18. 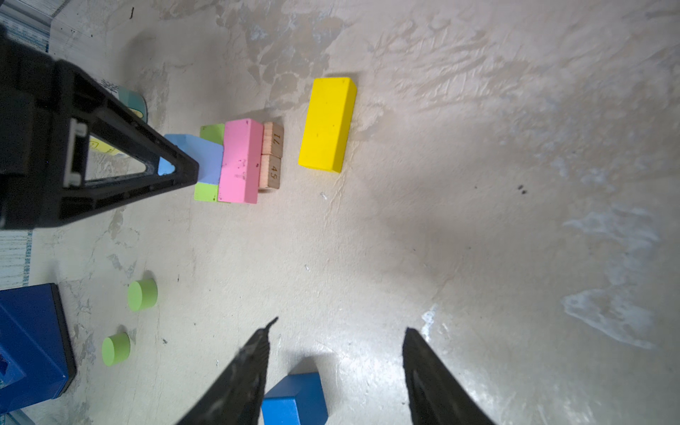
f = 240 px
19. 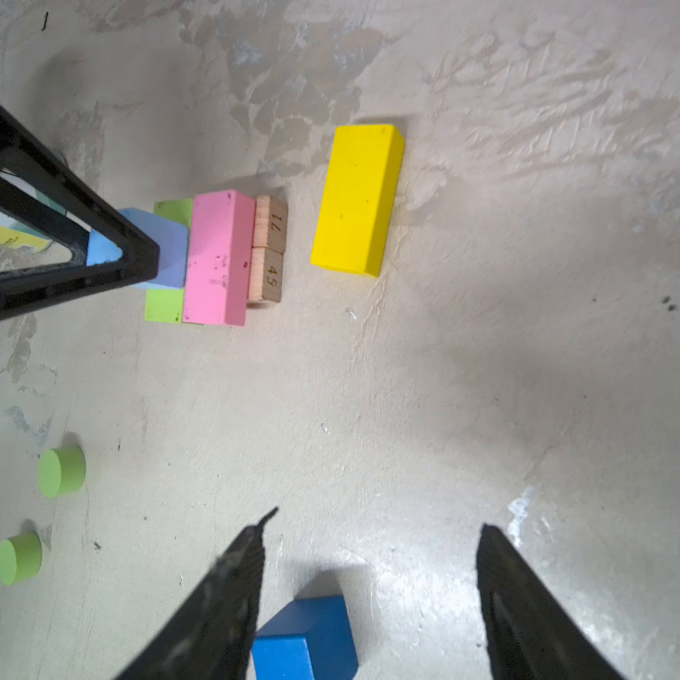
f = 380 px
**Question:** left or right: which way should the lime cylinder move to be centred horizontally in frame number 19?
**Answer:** right

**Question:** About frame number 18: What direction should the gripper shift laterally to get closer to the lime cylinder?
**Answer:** left

